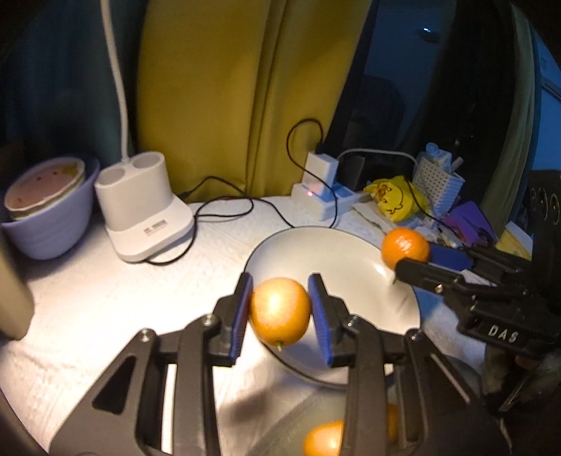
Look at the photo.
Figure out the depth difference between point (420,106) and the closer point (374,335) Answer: 40.5 centimetres
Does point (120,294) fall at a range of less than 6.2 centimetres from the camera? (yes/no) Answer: no
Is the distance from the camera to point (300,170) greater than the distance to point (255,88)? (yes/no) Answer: yes
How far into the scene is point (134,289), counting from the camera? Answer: 16.2 centimetres
